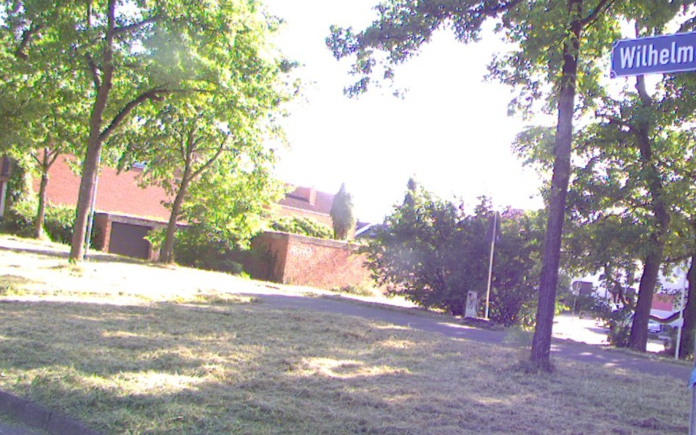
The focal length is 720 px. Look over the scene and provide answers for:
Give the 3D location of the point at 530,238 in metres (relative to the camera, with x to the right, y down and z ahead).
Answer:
(6.53, 0.68, 25.15)

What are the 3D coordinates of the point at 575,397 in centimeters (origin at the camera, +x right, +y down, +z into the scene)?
(268, 204, 807)

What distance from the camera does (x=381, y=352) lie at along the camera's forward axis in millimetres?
10558

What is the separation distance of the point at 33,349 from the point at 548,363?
629 cm

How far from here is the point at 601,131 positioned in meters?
23.1

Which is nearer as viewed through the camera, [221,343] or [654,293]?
[221,343]

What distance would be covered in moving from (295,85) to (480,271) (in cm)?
1001

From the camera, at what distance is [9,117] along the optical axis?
2147 centimetres

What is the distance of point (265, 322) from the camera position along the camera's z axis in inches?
528

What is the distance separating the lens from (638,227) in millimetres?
20963

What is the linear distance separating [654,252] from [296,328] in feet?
39.1

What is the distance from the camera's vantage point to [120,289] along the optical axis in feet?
54.1

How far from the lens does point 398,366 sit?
9249 millimetres

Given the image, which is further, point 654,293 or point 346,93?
point 654,293

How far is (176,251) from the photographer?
33.4m

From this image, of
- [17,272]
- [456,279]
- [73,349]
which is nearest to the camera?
[73,349]

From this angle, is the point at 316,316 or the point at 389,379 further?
the point at 316,316

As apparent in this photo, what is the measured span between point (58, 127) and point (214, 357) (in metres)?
16.3

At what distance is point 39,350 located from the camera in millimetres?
7941

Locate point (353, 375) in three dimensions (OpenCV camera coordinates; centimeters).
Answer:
(8, 173, 820)

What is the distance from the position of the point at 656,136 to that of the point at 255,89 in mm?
13373

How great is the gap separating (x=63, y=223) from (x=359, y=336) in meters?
31.9

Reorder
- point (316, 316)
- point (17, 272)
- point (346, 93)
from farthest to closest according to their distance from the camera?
1. point (17, 272)
2. point (316, 316)
3. point (346, 93)
